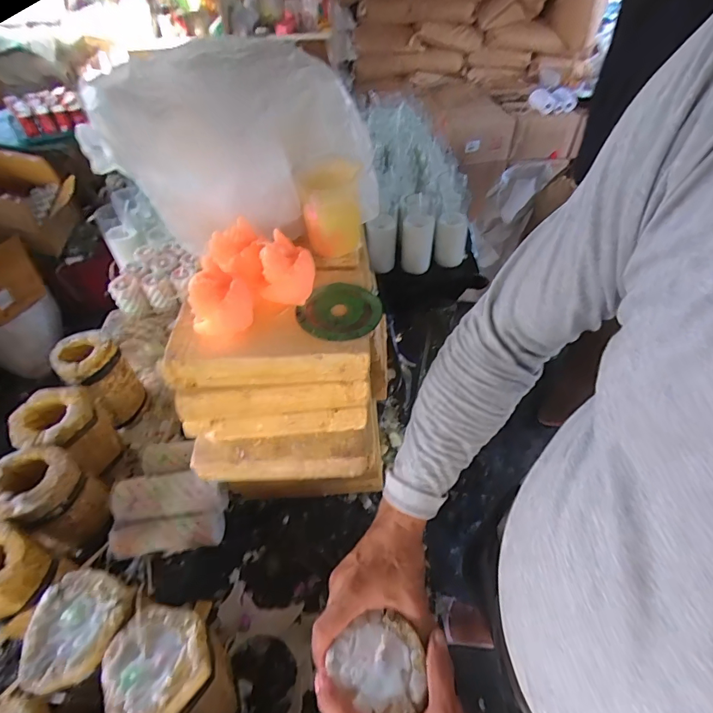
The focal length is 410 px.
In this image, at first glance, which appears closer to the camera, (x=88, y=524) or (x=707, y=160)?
(x=707, y=160)

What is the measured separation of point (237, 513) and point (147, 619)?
0.730ft

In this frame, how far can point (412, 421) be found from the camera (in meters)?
0.444

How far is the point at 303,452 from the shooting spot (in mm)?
488

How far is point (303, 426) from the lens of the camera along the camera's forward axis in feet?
1.568

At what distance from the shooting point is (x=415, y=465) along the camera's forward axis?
42.9cm

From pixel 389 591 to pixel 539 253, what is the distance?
33.1 centimetres

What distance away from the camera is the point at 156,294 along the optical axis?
784mm

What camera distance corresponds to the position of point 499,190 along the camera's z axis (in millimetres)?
1650

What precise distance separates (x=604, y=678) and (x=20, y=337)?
2.028m

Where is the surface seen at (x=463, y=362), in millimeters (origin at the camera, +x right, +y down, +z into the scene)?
(108, 6, 413)

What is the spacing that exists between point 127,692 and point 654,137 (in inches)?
21.26

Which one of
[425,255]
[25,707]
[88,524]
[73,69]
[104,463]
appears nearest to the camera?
[25,707]

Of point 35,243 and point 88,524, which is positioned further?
point 35,243

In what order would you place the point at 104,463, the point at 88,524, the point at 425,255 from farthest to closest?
the point at 425,255
the point at 104,463
the point at 88,524

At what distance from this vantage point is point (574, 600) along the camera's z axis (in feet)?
0.742

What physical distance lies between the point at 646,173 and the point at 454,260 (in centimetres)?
81.3

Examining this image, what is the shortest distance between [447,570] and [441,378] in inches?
39.35

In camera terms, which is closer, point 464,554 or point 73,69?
point 464,554

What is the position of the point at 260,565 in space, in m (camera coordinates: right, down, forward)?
(-0.129, 0.281, 0.555)

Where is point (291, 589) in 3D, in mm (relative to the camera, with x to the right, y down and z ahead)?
(-84, 305, 537)

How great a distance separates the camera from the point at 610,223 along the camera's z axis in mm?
251

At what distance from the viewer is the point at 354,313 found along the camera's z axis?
17.95 inches
